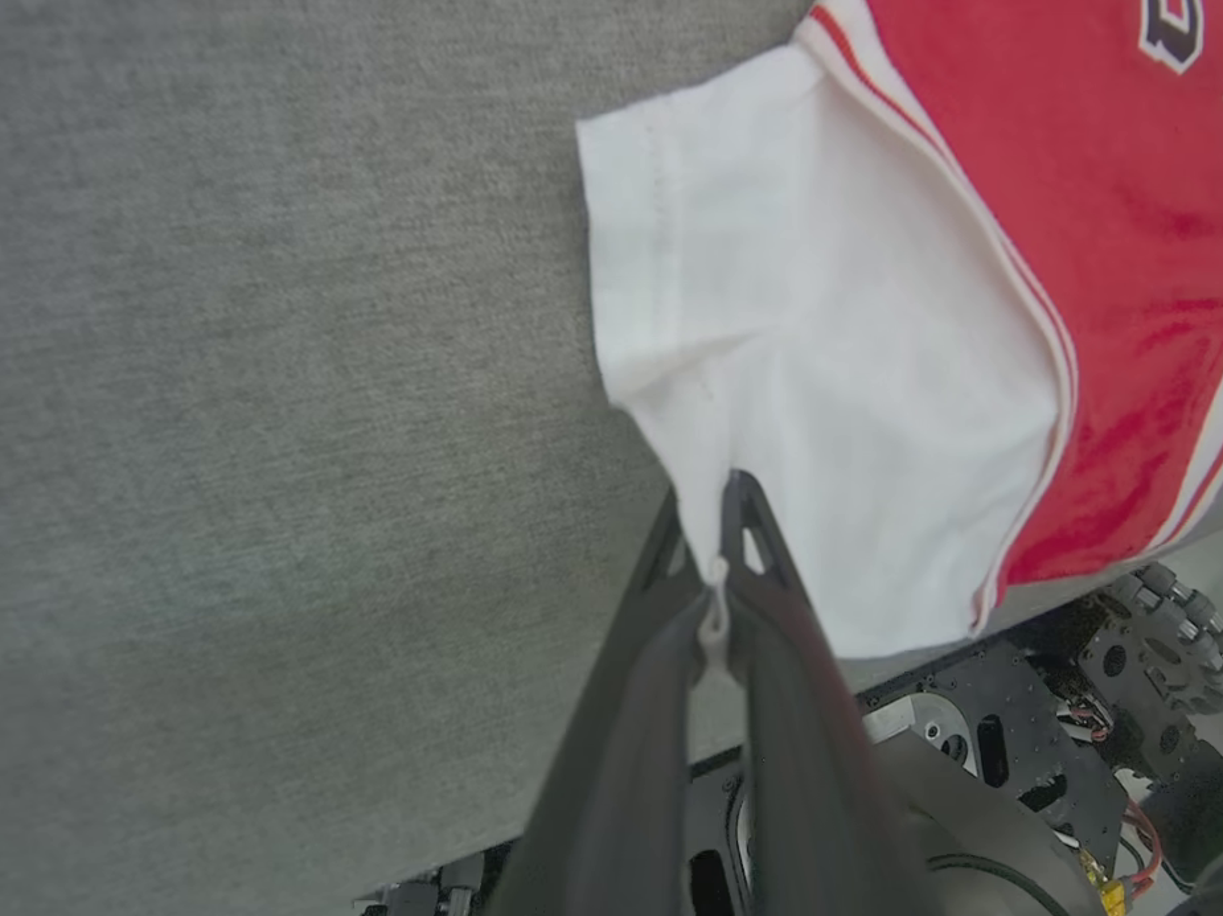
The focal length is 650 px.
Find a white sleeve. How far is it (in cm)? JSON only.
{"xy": [825, 360], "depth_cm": 14.0}
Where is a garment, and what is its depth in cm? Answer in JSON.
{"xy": [1001, 261], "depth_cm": 14.8}
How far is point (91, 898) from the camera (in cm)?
12.1
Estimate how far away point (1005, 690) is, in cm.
47.1
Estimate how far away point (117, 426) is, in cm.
10.5
